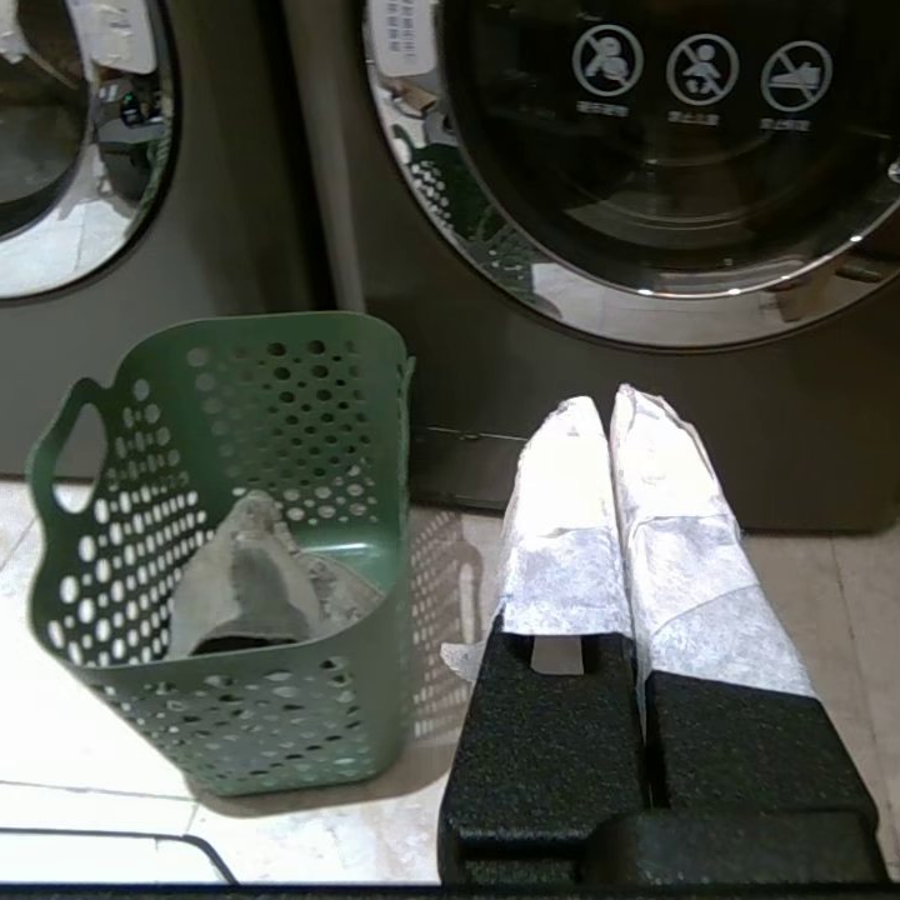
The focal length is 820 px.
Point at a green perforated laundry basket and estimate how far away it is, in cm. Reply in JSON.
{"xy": [255, 401], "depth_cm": 86.9}
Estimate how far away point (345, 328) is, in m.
0.818
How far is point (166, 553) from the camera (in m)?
0.798
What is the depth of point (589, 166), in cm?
70.1
